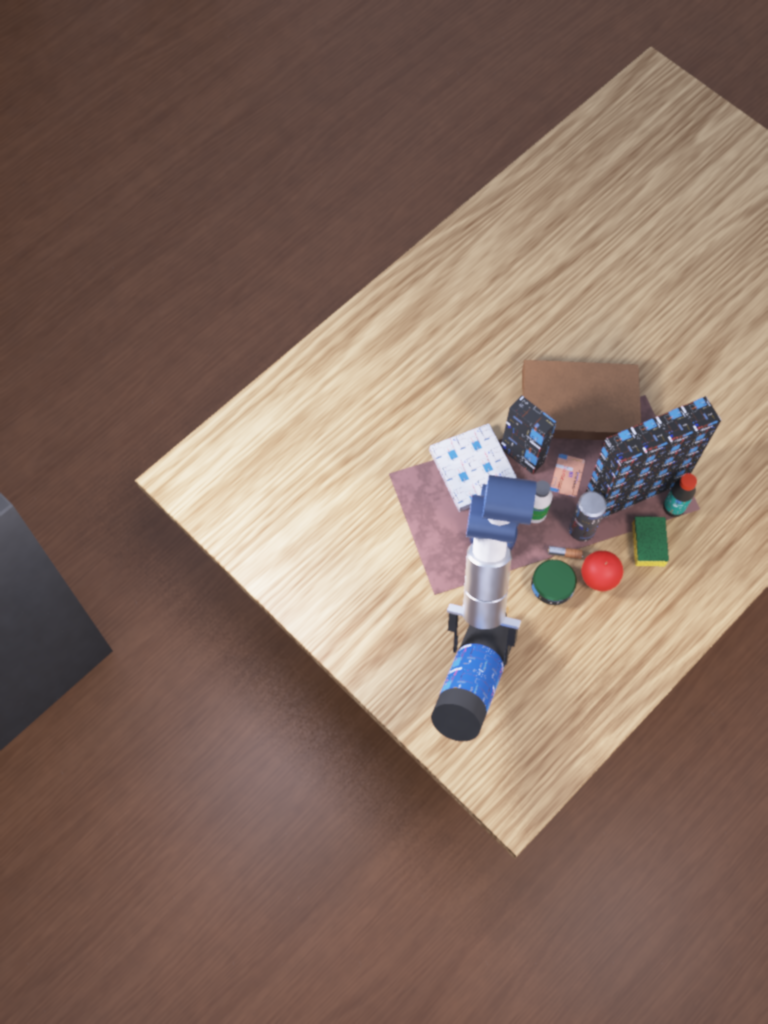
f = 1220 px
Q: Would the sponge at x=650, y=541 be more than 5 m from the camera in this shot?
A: no
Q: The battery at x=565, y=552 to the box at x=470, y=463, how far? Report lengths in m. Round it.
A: 0.3
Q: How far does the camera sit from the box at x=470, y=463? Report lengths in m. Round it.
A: 2.5
